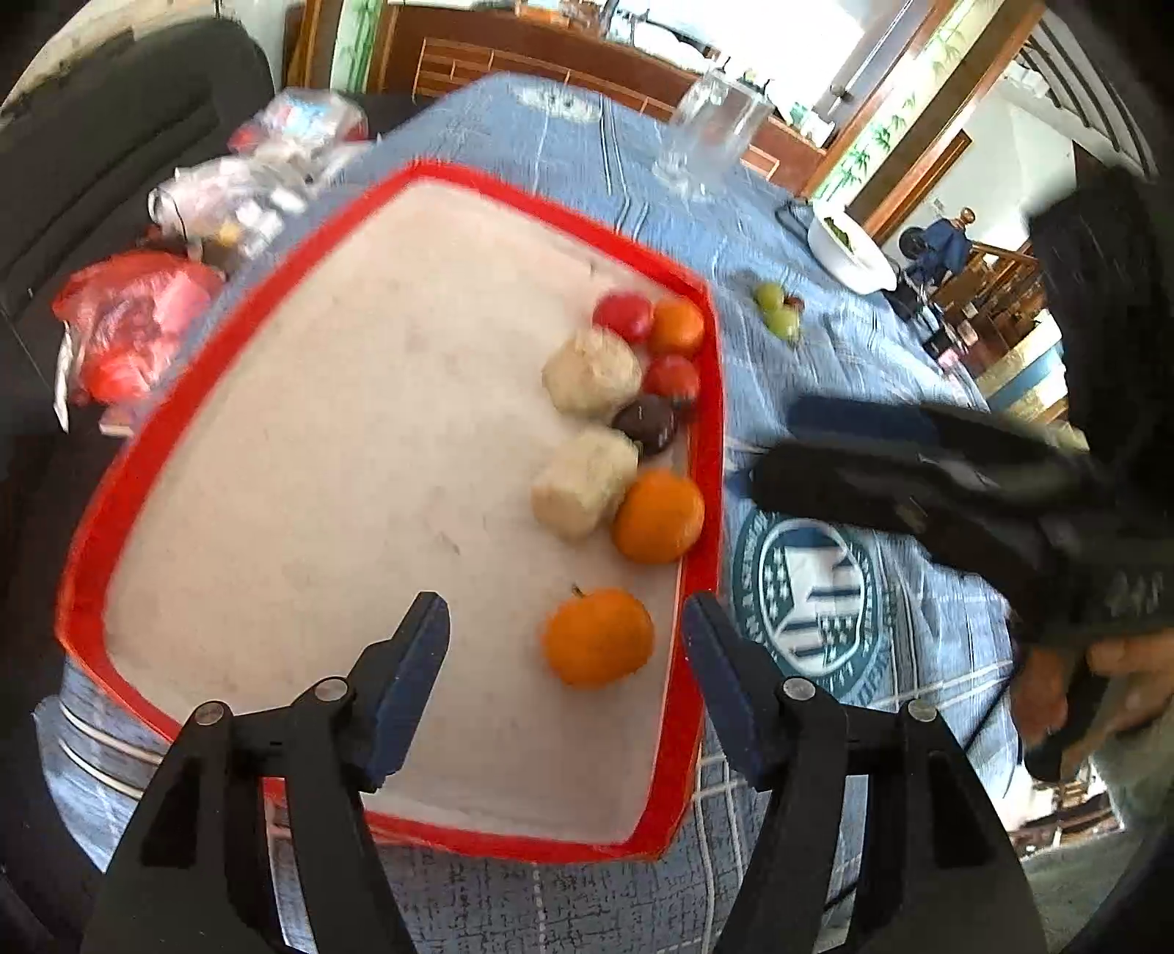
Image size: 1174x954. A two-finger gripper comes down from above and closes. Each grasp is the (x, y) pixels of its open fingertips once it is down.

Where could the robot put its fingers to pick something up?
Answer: [[559, 575], [603, 715]]

